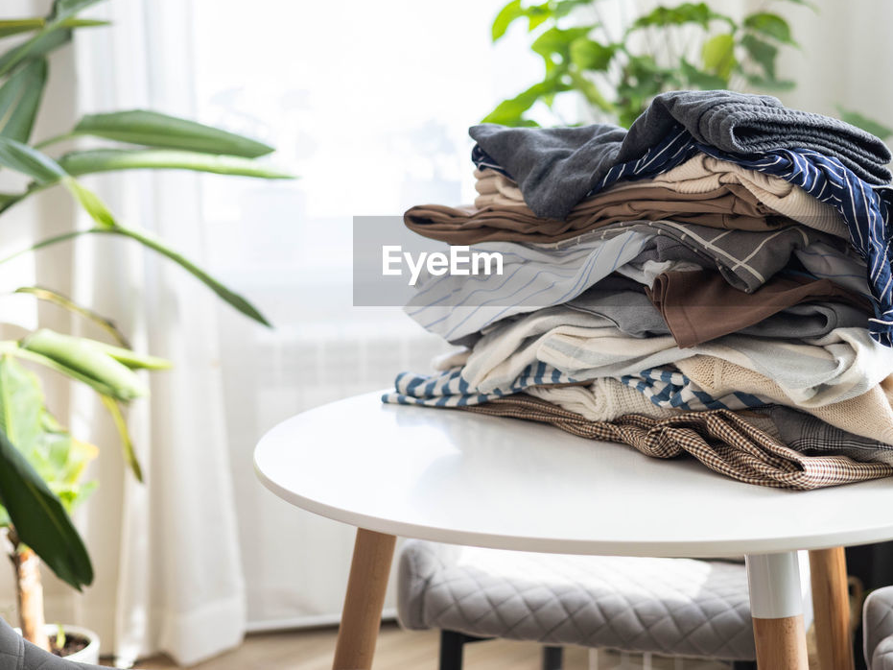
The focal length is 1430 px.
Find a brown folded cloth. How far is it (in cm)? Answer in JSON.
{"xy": [703, 443], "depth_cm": 132.3}
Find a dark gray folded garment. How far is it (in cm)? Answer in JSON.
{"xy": [690, 112], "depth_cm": 132.0}
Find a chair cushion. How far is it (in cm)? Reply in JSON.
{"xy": [577, 600], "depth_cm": 178.5}
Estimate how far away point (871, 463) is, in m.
1.298
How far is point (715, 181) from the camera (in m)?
1.340
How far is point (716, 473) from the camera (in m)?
1.307
